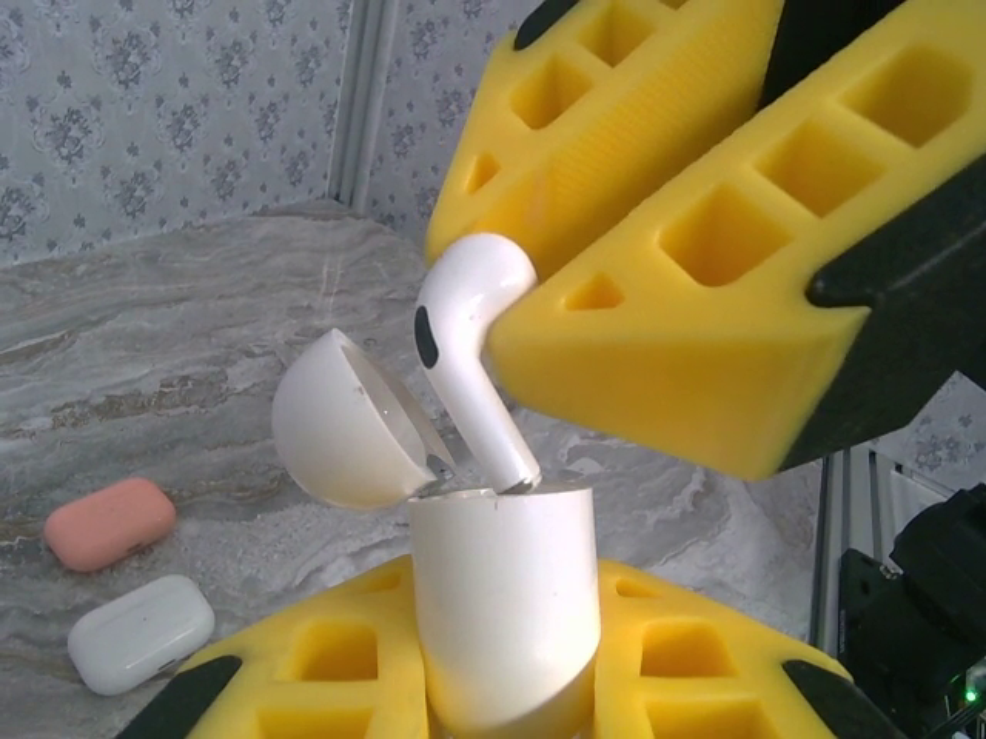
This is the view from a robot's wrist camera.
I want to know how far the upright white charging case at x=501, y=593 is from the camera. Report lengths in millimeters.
About 61 mm from the camera.
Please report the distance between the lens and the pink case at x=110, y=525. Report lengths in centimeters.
About 33.2 cm from the camera.
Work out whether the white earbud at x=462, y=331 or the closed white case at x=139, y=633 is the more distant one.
The farther one is the closed white case.
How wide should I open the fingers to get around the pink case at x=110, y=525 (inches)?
roughly 1.6 in
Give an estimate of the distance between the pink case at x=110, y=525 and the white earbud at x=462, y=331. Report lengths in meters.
I get 0.351 m.
